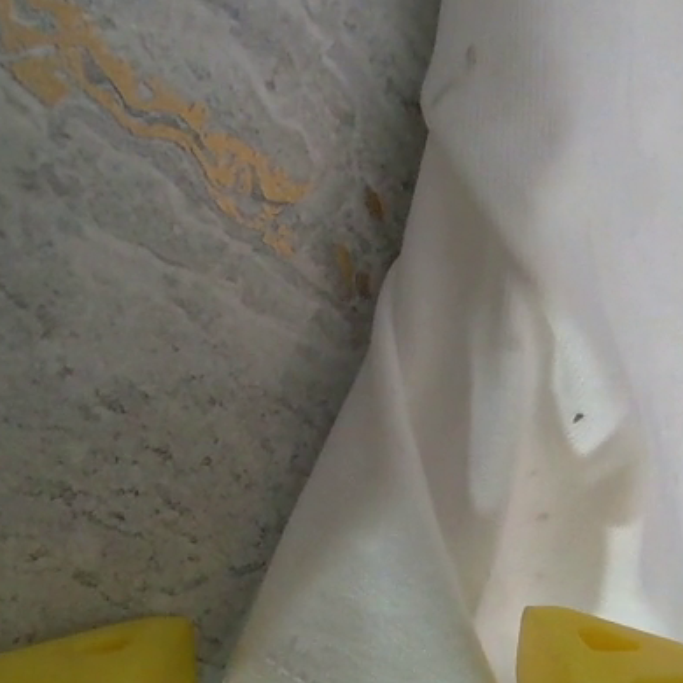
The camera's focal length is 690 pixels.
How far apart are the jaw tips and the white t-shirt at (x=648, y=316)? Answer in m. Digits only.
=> 0.076
